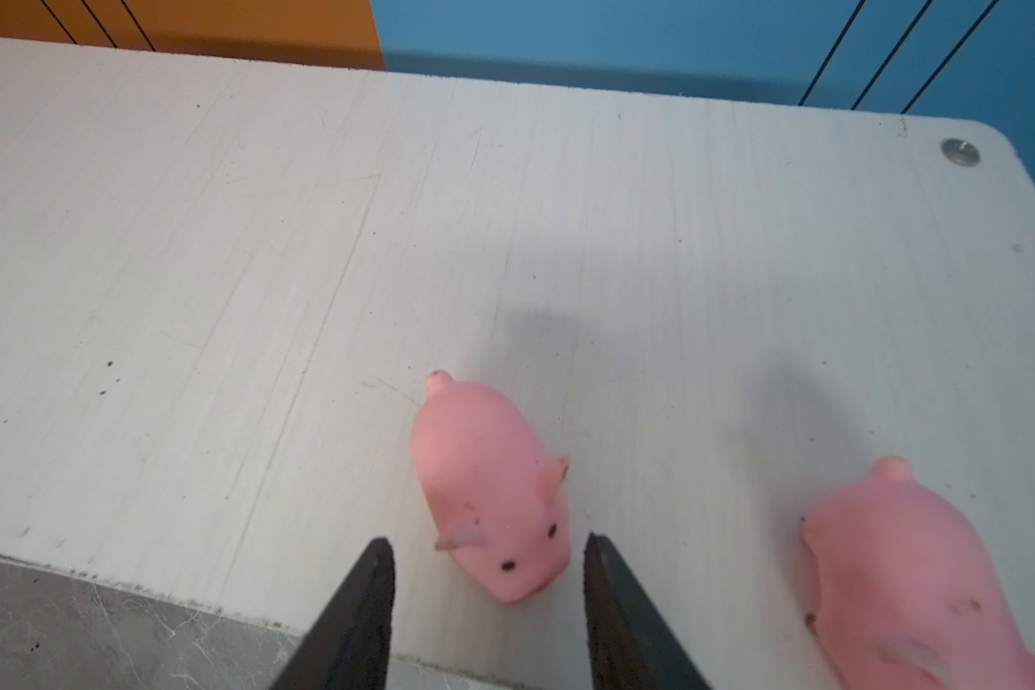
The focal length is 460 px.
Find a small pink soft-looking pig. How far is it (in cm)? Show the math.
Location: (916, 631)
Edges: (846, 687), (991, 565)
Span in pixels = sqrt((991 - 846)**2 + (687 - 565)**2) = 189 px
Physical span ~ 3.5 cm
Depth = focal length * physical span / span in pixels = 460 * 3.5 / 189 = 8.5 cm
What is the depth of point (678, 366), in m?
0.14
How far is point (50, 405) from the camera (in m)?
0.14
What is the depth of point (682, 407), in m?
0.13
